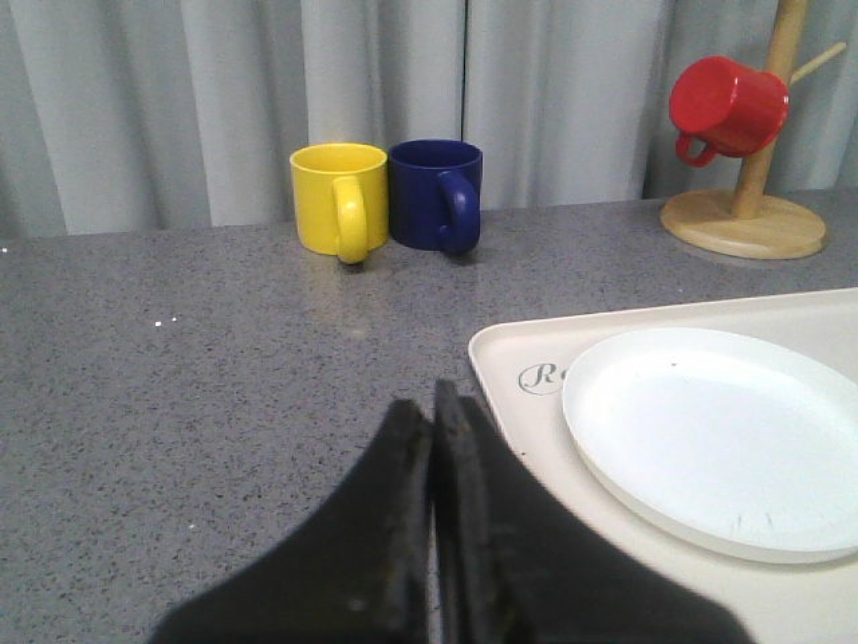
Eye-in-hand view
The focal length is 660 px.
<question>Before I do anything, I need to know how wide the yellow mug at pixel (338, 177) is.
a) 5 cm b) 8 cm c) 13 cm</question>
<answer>b</answer>
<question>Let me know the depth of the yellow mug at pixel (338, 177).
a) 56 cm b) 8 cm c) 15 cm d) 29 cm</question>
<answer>a</answer>
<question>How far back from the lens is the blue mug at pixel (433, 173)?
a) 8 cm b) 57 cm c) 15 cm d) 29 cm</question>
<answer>b</answer>
